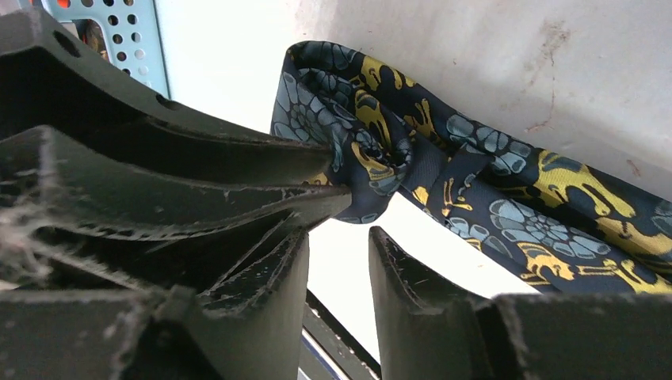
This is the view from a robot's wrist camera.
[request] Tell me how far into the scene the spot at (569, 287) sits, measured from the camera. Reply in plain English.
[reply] The camera is 146 millimetres from the spot at (569, 287).
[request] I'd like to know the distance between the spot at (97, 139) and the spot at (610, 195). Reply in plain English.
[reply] roughly 176 millimetres
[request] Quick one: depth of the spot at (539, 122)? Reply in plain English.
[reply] It's about 139 millimetres away.
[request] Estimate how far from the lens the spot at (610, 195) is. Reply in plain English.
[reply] 122 millimetres.
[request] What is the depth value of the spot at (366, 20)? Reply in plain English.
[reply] I'd say 173 millimetres.
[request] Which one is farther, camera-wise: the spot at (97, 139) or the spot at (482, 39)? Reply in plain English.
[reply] The spot at (482, 39) is the farther one.
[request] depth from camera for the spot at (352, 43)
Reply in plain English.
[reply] The spot at (352, 43) sits about 184 millimetres away.
